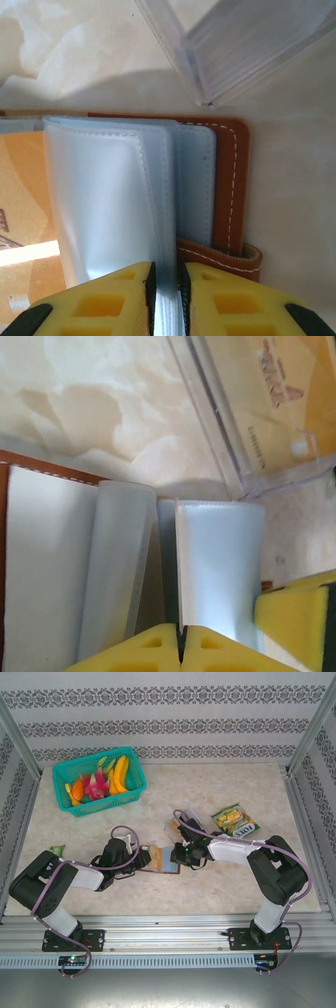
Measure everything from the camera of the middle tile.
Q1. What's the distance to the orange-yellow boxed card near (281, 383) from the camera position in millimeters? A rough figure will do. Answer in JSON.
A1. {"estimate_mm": 176}

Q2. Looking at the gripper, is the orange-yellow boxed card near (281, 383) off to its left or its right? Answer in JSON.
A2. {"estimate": "right"}

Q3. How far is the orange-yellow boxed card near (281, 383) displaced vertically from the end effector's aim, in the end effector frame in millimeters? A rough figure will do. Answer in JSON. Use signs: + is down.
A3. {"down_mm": -56}

